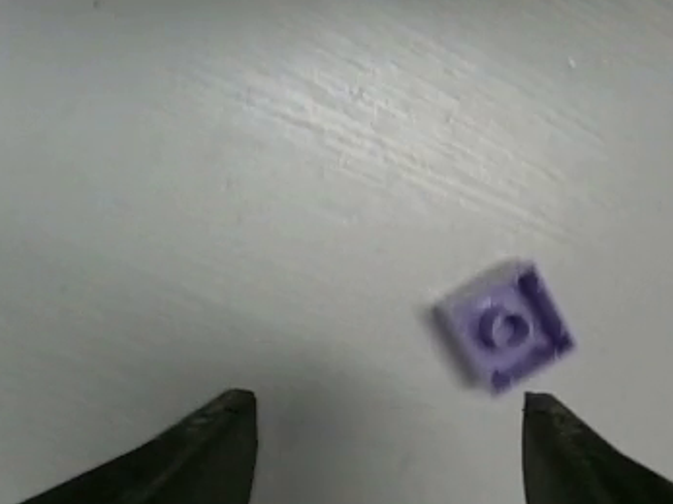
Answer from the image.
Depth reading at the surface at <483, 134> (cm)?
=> 25.1
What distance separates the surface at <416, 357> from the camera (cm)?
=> 25.1
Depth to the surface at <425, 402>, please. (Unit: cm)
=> 25.2
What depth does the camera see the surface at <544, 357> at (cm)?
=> 23.5
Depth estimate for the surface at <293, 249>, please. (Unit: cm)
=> 24.8
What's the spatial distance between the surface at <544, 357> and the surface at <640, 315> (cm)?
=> 4.7
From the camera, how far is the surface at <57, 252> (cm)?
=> 24.4
